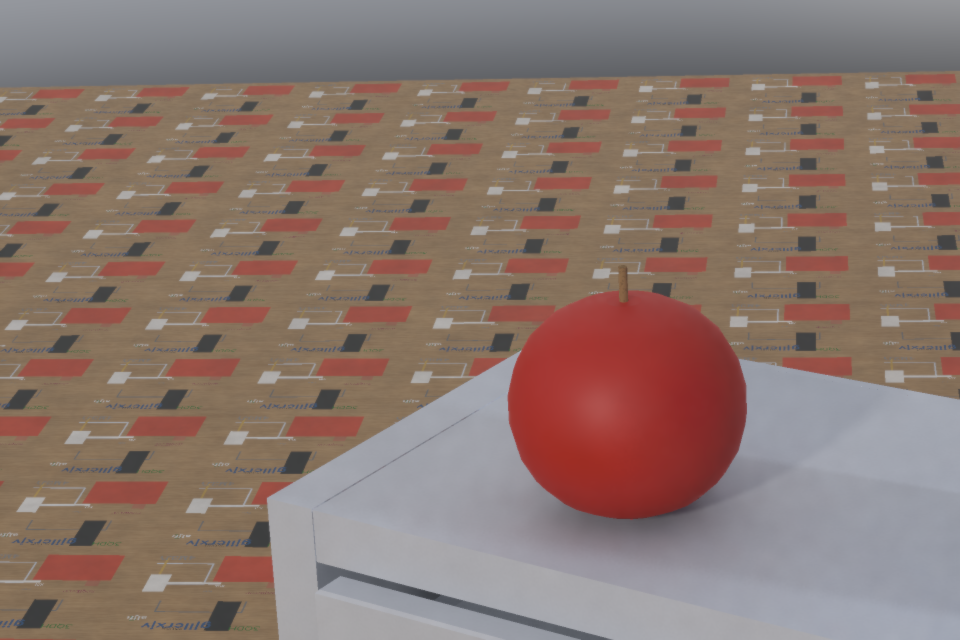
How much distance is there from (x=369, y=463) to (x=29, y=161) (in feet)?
13.896

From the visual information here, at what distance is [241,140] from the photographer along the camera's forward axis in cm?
496.5

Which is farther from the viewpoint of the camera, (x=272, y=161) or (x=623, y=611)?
(x=272, y=161)

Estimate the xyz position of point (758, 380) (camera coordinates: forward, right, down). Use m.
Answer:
(0.813, 0.090, 0.019)

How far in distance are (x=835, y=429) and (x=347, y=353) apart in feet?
10.068

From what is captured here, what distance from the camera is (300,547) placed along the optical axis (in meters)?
0.743

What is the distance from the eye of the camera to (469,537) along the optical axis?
713 mm

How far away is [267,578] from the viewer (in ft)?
10.189

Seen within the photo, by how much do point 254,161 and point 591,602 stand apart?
4179mm

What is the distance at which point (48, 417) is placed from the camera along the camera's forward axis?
3.642m

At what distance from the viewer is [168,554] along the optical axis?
3185mm

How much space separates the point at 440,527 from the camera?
2.362 ft

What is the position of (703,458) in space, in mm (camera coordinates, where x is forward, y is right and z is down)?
(694, 61, 38)

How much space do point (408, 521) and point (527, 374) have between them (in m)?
0.059

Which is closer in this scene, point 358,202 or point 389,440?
point 389,440

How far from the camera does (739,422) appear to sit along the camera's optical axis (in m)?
0.704

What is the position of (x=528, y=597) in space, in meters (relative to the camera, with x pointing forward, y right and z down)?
(0.699, 0.013, 0.077)

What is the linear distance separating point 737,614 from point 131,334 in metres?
3.349

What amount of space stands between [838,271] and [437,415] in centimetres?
331.9

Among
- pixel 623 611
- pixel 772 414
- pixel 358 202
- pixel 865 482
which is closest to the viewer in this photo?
pixel 623 611

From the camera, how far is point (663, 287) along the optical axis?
403.2 centimetres

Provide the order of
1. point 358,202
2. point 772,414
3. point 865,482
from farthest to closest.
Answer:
point 358,202 → point 772,414 → point 865,482

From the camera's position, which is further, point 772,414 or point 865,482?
point 772,414
